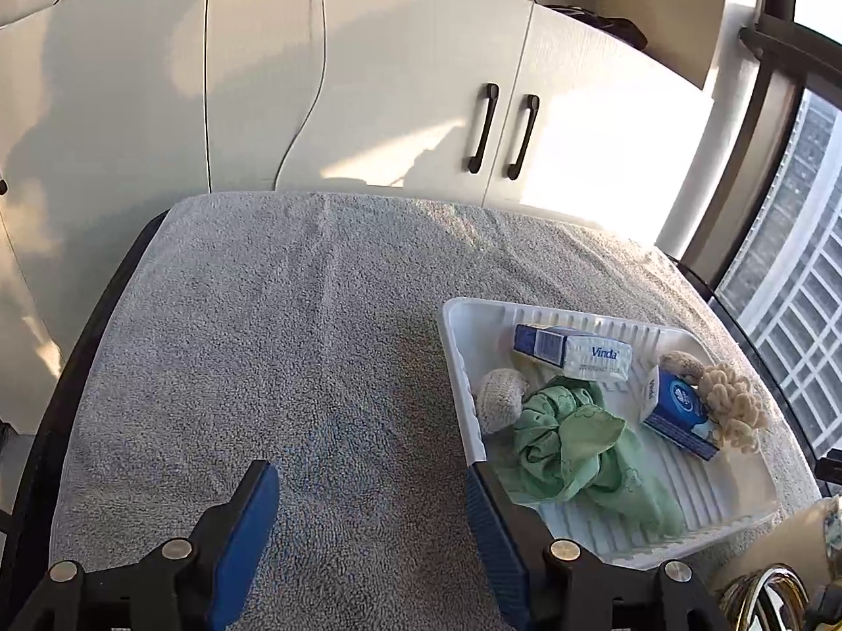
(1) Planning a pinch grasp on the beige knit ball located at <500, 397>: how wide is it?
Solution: approx. 26 mm
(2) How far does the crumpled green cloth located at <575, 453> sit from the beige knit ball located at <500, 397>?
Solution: approx. 54 mm
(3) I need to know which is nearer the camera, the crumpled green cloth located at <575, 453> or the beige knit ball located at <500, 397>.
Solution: the crumpled green cloth
